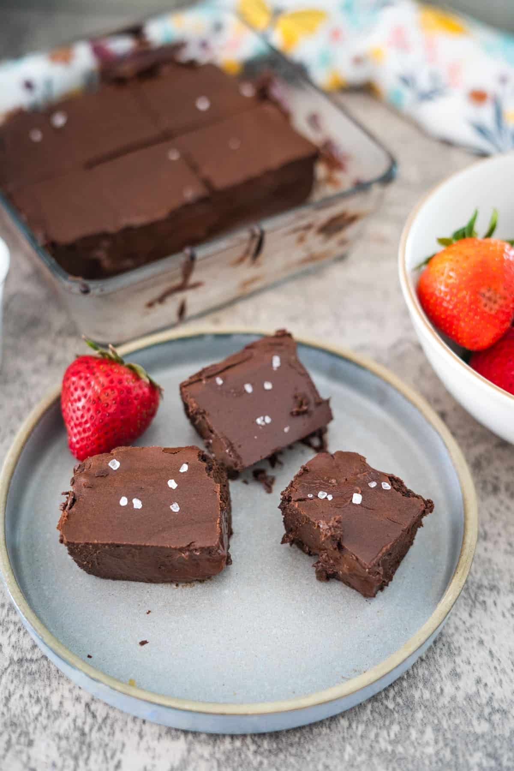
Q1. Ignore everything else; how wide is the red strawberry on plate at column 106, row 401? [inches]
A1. It measures about 1.5 in.

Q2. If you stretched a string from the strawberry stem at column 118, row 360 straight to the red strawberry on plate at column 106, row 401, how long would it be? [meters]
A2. Straight line: 0.020 m.

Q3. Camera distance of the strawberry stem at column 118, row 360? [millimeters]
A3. Roughly 456 mm from the viewpoint.

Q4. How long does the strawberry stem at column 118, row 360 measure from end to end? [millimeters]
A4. I'd put the strawberry stem at column 118, row 360 at 40 mm.

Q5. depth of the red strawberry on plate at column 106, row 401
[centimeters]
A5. The red strawberry on plate at column 106, row 401 sits about 44.6 cm away.

